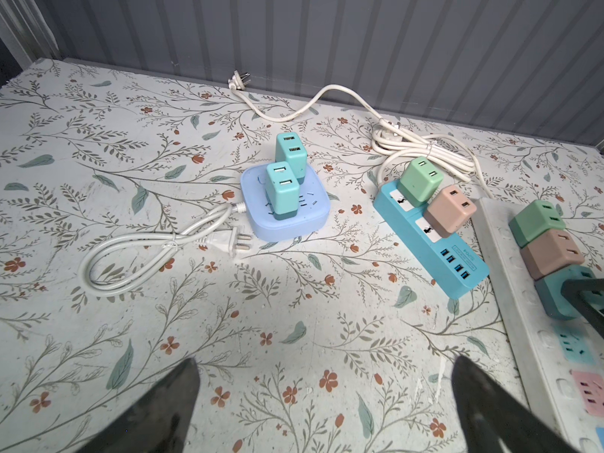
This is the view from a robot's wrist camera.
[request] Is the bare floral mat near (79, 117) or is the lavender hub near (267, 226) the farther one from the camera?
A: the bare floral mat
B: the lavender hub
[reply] A
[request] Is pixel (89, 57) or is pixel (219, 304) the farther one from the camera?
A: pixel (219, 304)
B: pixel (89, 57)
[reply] B
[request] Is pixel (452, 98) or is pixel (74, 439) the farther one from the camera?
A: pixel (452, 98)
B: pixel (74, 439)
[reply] A
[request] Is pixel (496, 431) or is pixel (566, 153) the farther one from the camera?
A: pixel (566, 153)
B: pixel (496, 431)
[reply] A
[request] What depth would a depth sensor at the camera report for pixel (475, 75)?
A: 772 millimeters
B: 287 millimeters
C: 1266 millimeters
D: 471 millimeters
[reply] D
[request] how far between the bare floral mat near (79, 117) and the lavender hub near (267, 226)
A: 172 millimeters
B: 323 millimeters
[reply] B
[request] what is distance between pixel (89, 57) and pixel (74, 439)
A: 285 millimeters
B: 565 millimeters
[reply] B
